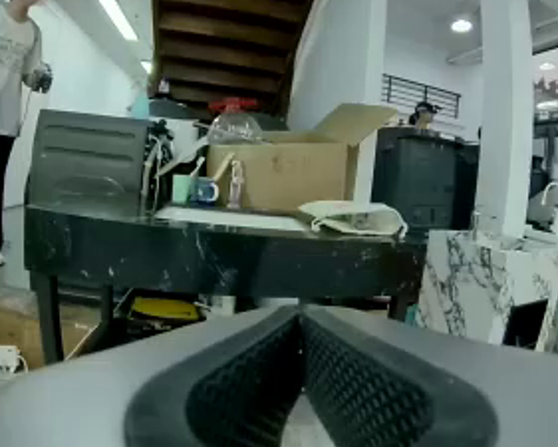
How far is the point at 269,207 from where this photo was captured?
1191 millimetres

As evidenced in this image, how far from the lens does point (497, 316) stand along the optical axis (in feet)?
3.151

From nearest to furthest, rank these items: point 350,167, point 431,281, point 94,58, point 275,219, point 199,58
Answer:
point 275,219 → point 431,281 → point 350,167 → point 199,58 → point 94,58

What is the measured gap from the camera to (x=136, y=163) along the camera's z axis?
1.167 m

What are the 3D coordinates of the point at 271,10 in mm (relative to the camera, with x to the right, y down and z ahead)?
(-85, -1675, 1994)

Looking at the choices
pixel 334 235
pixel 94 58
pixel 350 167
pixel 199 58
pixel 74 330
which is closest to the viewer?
pixel 334 235

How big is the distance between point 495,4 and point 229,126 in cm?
185.3

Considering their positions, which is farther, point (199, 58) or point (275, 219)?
point (199, 58)

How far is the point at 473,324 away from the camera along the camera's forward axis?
1.052 m

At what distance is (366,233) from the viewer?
82.6cm

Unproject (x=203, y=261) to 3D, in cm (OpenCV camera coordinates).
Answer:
(-16.7, 8.6, 66.8)

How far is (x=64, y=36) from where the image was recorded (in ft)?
8.231

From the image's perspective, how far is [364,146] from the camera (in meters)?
1.425

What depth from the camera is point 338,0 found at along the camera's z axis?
1756 millimetres

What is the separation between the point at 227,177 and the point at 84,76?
3469mm

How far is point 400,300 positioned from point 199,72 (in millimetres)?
2726

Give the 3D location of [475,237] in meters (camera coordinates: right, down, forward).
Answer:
(0.961, 0.101, 1.322)

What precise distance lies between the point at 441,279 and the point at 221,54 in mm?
2486

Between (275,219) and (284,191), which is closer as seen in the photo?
(275,219)

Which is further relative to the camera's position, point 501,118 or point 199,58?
point 199,58

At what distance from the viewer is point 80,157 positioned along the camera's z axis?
1118 millimetres

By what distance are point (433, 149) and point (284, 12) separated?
1.610 m

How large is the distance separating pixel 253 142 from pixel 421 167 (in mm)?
979
